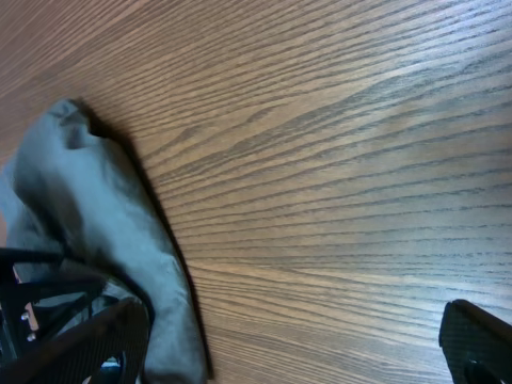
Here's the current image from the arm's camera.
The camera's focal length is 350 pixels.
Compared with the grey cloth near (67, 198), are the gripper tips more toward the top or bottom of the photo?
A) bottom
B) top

A) bottom

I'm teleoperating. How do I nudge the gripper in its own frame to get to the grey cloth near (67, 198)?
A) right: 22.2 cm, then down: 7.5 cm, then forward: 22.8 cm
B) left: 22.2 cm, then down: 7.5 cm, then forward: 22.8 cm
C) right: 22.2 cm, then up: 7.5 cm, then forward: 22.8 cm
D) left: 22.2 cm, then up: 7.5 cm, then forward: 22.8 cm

B) left: 22.2 cm, then down: 7.5 cm, then forward: 22.8 cm

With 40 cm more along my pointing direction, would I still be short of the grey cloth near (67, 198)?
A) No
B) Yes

A) No

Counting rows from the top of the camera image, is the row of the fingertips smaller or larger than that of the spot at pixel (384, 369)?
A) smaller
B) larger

A) smaller

